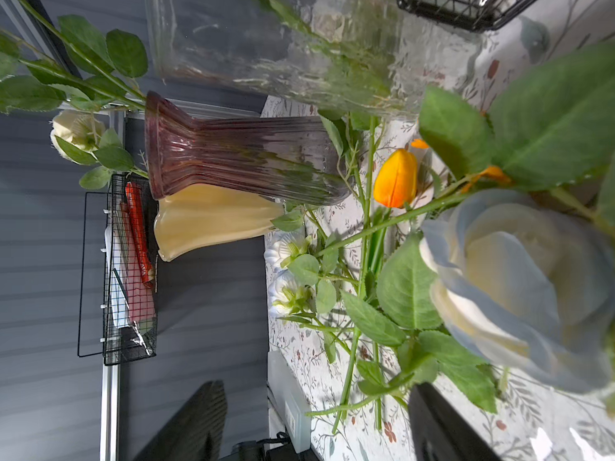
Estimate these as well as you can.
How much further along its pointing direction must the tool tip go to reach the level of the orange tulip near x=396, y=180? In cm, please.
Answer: 16.4 cm
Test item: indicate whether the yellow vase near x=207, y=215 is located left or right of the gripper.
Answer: left
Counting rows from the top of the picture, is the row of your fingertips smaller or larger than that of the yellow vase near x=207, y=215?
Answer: larger
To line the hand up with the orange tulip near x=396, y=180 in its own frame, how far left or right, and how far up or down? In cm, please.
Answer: right by 6.1 cm and up by 2.3 cm
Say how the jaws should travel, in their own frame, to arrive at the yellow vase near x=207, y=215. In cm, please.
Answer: left by 17.6 cm, down by 7.8 cm and forward by 33.7 cm
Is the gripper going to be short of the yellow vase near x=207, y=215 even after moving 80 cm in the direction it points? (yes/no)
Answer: no
